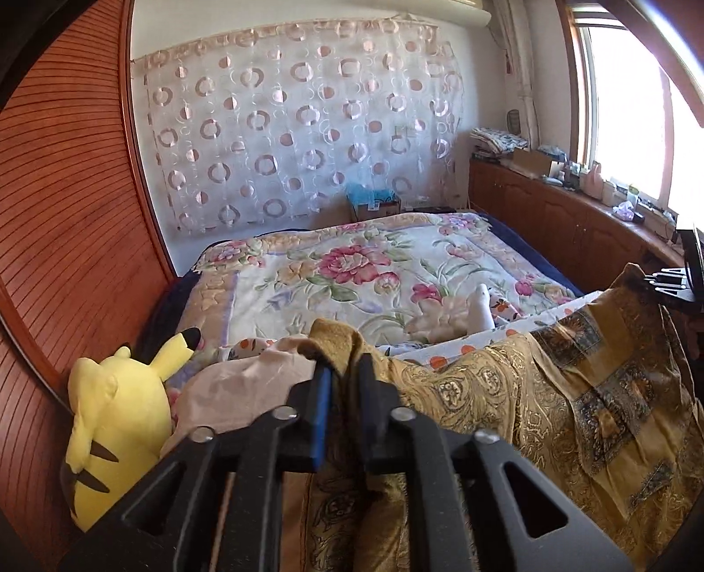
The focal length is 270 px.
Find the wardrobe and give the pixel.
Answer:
[65,211]

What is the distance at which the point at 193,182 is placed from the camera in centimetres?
151.6

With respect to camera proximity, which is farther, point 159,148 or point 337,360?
point 159,148

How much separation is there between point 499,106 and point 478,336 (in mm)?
2345

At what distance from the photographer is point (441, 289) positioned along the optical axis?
31.61 inches

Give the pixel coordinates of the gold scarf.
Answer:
(572, 396)

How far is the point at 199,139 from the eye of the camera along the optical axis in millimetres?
1364

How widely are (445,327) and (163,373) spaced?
25.68 inches

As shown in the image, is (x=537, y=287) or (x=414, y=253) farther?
(x=414, y=253)

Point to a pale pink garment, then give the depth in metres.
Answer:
[237, 383], 0.215 metres

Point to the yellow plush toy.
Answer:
(114,414)

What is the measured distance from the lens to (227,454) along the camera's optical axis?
61 mm

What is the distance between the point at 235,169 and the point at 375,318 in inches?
57.35

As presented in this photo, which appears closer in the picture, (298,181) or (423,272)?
(423,272)

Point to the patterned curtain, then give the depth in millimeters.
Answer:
[298, 132], 1511 millimeters

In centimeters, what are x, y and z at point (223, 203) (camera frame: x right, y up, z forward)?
(-83.0, 63.3, 165.2)

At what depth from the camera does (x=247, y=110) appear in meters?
1.34

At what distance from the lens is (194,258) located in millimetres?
1805

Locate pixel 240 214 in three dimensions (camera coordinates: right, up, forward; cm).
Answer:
(-72.0, 57.0, 172.2)

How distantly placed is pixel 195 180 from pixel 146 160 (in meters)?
0.42

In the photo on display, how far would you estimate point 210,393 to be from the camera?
0.21 metres

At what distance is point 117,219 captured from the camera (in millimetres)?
583
